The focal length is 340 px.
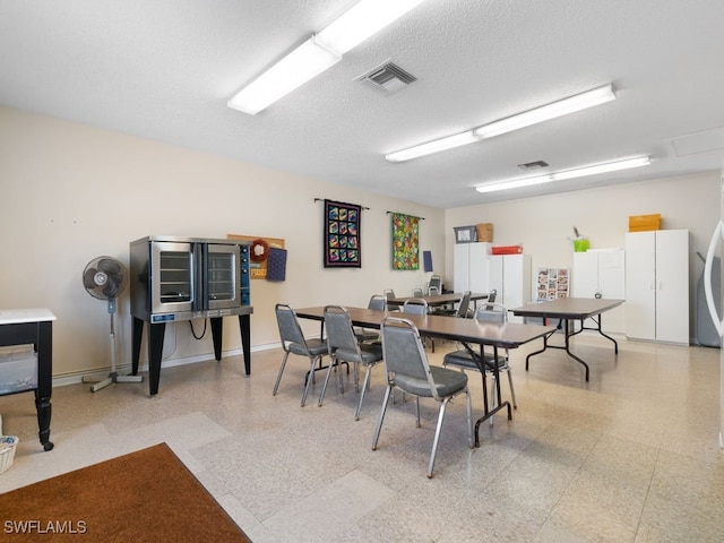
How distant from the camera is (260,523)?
1.71 meters

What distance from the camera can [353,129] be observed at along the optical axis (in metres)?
4.00

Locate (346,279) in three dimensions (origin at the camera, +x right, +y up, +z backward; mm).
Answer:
(-293, -163, -6621)

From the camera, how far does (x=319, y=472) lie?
2.14m

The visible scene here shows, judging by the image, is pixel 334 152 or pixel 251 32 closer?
pixel 251 32

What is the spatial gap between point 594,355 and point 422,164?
3.81m

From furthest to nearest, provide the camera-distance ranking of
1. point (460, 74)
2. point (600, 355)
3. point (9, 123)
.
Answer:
point (600, 355), point (9, 123), point (460, 74)

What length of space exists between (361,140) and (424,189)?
114 inches

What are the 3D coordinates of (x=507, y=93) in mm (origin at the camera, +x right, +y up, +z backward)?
(1334, 1635, -3162)

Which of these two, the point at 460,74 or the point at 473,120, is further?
the point at 473,120

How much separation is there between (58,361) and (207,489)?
9.77ft

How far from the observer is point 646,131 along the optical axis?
4055mm

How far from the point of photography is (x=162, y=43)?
8.15 ft

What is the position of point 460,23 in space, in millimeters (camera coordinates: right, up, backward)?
(655, 1643, -2279)

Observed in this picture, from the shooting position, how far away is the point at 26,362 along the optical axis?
93.7 inches

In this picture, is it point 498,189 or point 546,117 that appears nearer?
point 546,117

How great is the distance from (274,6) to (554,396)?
403 centimetres

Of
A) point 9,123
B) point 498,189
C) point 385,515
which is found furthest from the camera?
point 498,189

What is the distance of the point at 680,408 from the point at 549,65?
10.5ft

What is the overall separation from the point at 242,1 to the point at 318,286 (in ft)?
14.6

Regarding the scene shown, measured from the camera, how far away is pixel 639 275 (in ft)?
19.7

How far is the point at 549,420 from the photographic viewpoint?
2883 millimetres

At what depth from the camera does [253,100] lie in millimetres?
3176
